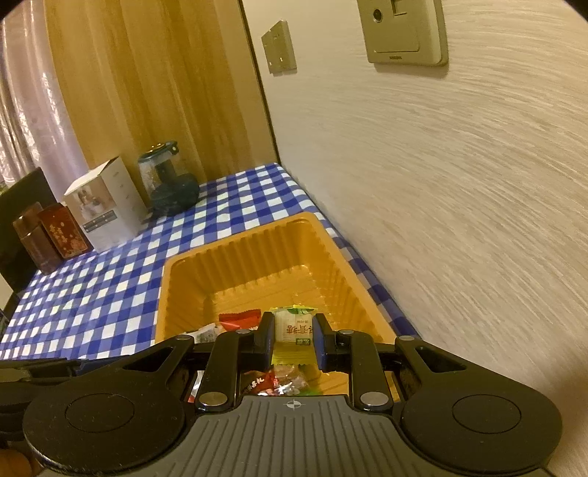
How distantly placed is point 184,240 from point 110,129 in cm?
38.8

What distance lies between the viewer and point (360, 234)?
1.148ft

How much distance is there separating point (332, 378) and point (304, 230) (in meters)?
0.192

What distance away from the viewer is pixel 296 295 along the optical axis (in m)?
0.344

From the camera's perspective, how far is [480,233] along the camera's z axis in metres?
0.143

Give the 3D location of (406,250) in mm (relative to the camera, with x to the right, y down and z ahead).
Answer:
(108, -3, 247)

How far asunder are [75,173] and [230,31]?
0.550 m

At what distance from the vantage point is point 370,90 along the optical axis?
0.201 meters

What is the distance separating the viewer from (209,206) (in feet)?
1.984

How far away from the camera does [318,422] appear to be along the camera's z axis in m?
0.050

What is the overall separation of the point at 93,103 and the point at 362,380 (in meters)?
0.784

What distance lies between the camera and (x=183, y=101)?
56.6 centimetres

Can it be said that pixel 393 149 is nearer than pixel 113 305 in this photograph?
Yes

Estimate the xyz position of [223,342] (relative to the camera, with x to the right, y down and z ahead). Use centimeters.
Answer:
(-2.3, 2.9, 8.5)

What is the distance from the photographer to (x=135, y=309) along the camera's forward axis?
15.26 inches

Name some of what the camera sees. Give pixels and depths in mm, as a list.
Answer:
- white carton (107, 206): 515 mm

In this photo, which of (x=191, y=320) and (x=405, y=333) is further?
(x=191, y=320)

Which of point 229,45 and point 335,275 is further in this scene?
point 229,45
